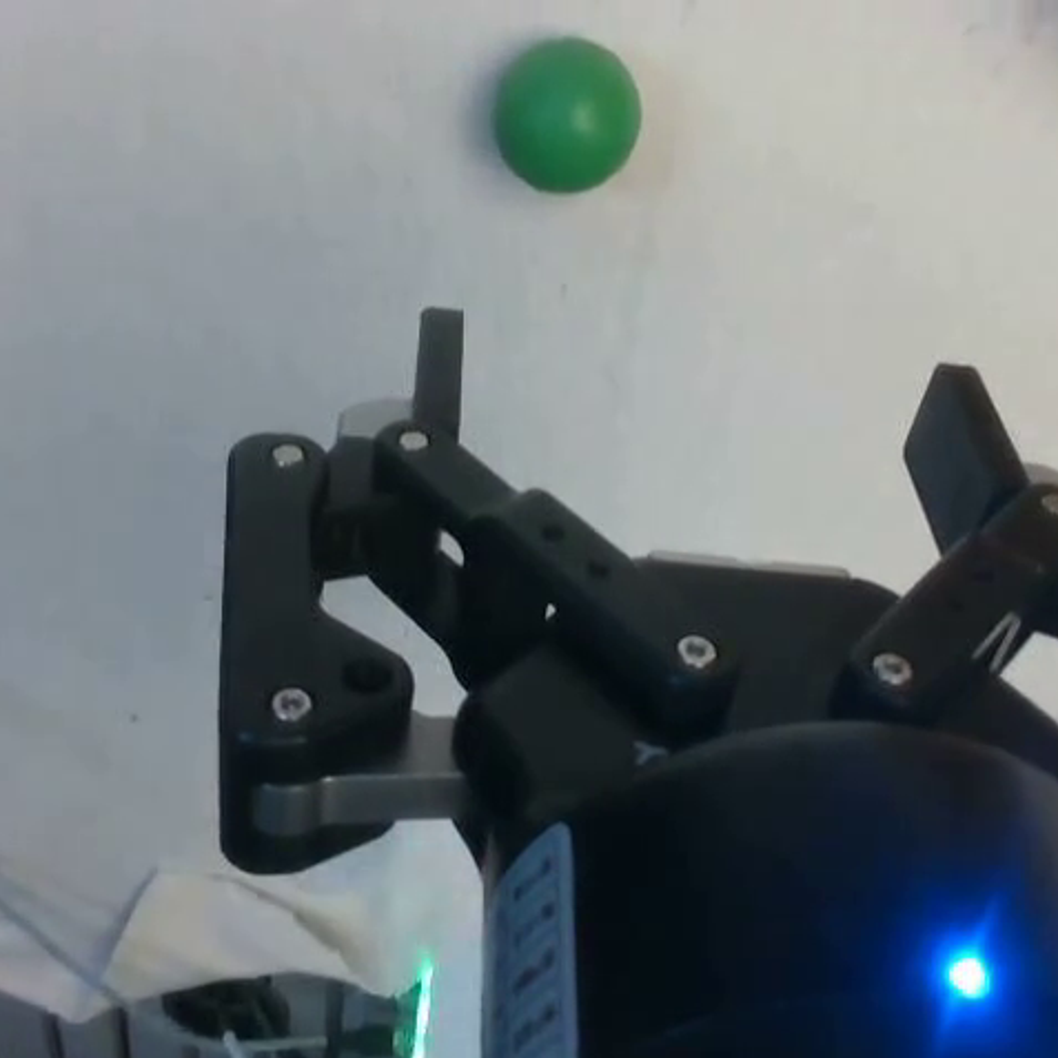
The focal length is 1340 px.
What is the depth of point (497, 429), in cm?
49.7
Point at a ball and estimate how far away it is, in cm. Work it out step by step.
Position in the image: (566, 112)
Edge pixels: (491, 115), (642, 115)
Size in pixels = 642 - 491 = 151 px
Actual size: about 4.3 cm
Distance = focal length * actual size / size in pixels = 1340 * 4.3 / 151 = 38.2 cm
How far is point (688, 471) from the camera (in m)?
0.504
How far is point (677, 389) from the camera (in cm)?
48.1
